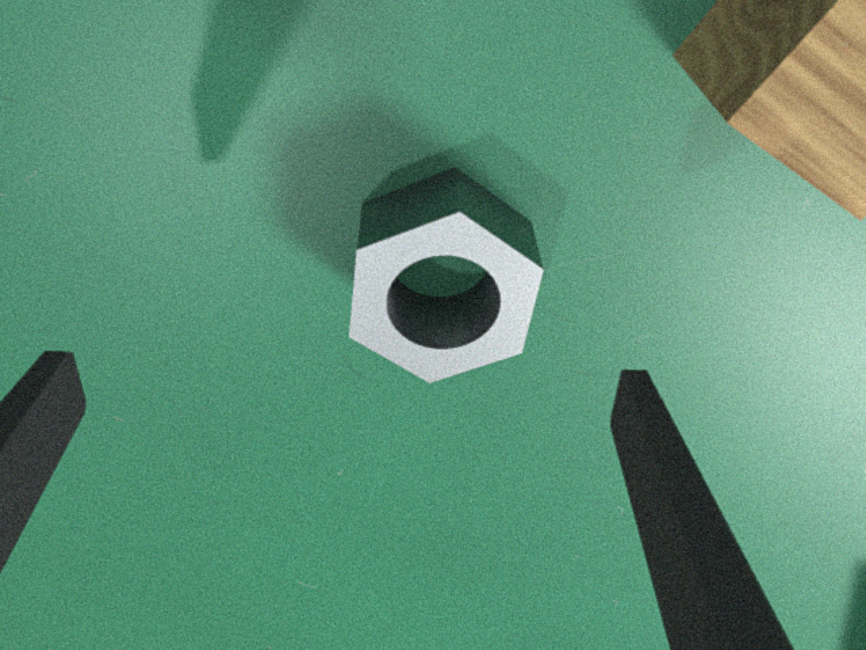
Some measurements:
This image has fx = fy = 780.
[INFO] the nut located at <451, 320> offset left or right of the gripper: 1.9 cm right.
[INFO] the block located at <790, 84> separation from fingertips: 8.7 cm.
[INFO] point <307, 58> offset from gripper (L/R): 1.0 cm left.
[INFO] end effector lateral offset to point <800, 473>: 12.2 cm right.
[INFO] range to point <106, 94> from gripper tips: 8.1 cm.
